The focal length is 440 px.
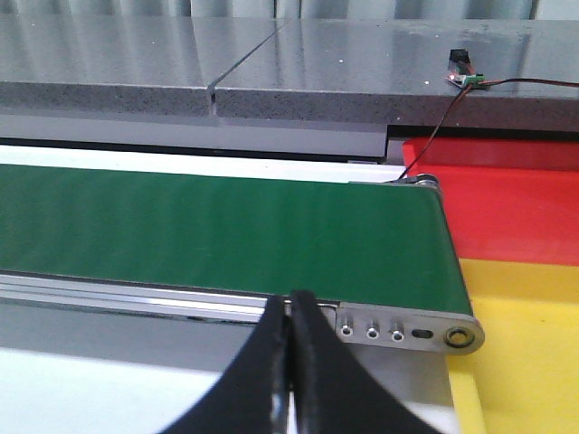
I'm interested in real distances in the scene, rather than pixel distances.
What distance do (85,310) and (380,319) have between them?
7.56 inches

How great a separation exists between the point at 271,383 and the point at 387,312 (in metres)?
0.18

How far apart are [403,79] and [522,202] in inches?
8.25

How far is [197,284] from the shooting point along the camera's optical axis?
0.27 m

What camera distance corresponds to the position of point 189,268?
0.930 ft

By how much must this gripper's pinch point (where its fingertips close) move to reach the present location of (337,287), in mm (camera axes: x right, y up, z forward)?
(27, -16, 148)

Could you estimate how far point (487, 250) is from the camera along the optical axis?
1.315 feet

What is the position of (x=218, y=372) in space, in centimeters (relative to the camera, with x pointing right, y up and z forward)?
(-4.9, -11.1, 29.8)

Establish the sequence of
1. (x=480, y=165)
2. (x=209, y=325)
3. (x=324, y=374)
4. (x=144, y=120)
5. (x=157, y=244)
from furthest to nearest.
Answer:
(x=144, y=120)
(x=480, y=165)
(x=209, y=325)
(x=157, y=244)
(x=324, y=374)

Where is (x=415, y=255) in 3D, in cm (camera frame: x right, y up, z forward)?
(8.1, -3.1, 29.0)

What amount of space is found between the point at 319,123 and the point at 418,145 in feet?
0.41

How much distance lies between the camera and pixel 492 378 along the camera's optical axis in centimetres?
28.4

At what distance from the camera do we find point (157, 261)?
29.1cm

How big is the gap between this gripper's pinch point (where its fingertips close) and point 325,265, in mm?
169

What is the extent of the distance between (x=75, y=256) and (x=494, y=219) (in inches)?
14.86

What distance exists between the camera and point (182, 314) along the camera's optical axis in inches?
10.77

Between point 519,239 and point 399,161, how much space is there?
0.19m

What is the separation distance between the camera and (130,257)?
296mm

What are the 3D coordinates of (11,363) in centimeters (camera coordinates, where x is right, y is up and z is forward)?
(-19.4, -10.7, 30.8)

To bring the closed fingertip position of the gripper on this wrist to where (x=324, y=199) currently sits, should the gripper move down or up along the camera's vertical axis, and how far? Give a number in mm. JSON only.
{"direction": "up", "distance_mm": 38}

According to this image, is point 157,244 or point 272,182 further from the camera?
point 272,182

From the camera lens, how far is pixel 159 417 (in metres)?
0.27

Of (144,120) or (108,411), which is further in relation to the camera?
(144,120)

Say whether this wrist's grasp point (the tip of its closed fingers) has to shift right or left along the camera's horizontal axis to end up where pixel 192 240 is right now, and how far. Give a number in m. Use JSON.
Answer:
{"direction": "left", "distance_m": 0.071}

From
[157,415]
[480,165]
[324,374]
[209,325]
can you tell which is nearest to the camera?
[324,374]

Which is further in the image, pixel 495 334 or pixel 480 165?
pixel 480 165

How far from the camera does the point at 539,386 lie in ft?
0.91
